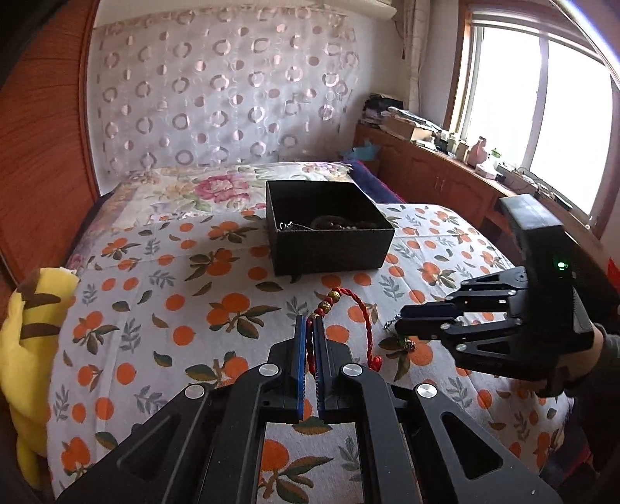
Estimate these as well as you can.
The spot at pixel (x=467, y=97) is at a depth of 131.0 cm.
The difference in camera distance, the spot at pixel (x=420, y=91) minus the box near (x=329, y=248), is 136.1 cm.
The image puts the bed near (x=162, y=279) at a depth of 22.5 cm.
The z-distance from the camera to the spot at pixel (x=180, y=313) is 19.8 cm.
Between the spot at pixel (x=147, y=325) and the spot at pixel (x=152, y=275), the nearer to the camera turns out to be the spot at pixel (x=147, y=325).
